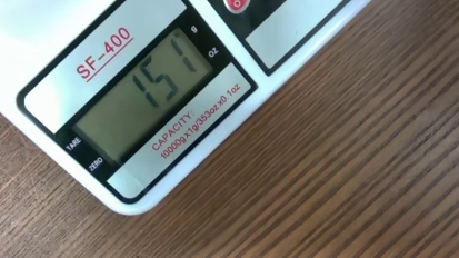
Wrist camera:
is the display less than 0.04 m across Yes
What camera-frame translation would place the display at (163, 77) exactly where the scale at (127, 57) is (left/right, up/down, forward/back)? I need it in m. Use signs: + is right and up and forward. -0.012, +0.006, -0.005
